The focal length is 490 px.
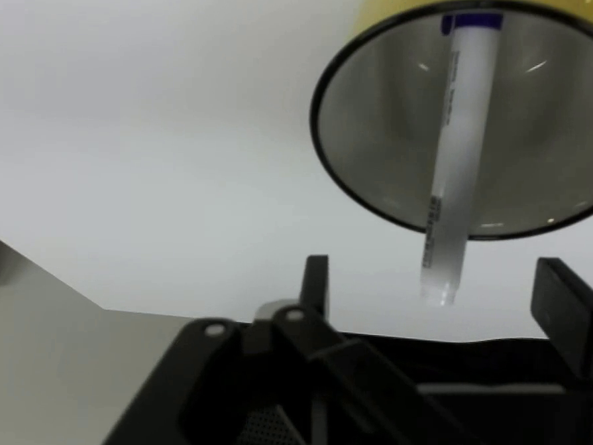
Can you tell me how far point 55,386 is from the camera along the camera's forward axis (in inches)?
38.52

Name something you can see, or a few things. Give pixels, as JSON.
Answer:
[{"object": "pen", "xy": [463, 134]}]

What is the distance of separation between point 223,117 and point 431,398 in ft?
0.778

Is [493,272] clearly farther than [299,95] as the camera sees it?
Yes

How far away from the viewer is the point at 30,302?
3.649 feet

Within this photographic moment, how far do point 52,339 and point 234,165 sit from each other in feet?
2.913

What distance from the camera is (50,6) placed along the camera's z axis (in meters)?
0.257

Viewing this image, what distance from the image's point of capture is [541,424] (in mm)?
83

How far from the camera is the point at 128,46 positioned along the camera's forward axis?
0.265 m

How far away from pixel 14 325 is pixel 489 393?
1194 mm

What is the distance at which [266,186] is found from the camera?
340 millimetres

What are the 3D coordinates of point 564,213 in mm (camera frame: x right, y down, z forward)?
(112, -4, 194)

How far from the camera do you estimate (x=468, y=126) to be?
177 mm

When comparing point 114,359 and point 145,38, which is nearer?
point 145,38

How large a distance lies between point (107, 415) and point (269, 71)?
0.853 m

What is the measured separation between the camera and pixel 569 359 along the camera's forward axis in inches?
5.15

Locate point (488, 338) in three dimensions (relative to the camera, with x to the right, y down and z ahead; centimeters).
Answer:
(18.6, 11.2, 45.4)

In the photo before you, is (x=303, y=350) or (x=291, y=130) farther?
(x=291, y=130)
